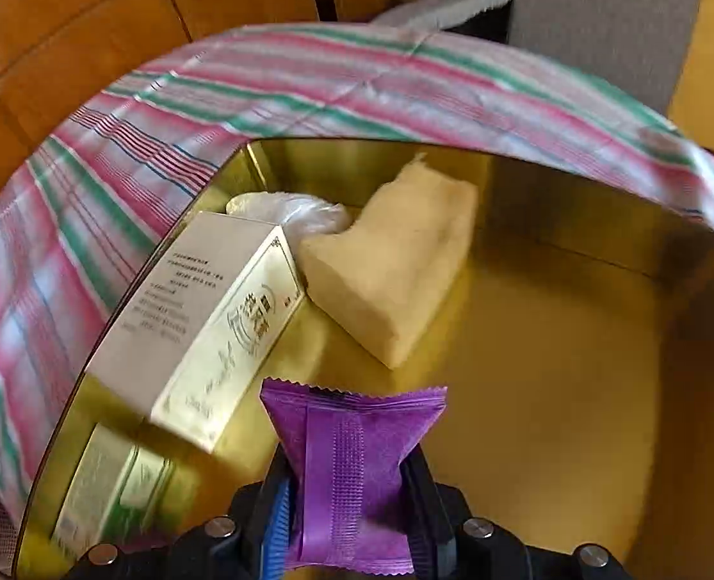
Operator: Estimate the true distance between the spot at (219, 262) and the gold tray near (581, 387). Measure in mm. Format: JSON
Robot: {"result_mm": 170}
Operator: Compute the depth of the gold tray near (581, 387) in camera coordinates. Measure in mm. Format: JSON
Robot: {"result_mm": 156}
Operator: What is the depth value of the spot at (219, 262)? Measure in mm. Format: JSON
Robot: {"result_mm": 159}
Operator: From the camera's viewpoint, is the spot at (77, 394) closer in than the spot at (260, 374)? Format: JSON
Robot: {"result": true}
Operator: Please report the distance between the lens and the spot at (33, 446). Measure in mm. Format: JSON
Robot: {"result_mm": 179}
